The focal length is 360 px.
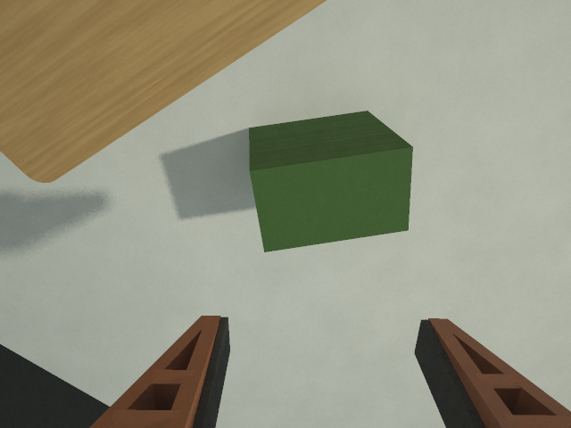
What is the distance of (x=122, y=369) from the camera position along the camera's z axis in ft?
1.127

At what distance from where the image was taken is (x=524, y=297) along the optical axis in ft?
1.135

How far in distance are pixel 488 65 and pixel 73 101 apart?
0.267m

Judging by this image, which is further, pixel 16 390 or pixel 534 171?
pixel 16 390

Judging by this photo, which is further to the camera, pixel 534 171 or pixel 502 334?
pixel 502 334

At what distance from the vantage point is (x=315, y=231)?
0.196 m

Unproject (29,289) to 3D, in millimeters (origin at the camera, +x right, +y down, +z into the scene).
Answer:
(-205, 61, 290)

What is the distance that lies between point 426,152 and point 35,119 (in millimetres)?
264

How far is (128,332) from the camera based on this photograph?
1.055ft

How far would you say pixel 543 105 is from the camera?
0.835ft

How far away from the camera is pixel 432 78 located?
238mm

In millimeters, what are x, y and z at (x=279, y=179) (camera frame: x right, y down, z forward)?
(-3, -17, 179)

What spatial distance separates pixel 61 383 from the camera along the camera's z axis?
157.6cm

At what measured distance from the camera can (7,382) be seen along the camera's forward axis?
5.055 ft

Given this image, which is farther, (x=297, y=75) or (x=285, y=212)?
(x=297, y=75)

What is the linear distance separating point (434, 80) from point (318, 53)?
0.262 feet

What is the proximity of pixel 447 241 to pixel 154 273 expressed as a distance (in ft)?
0.803
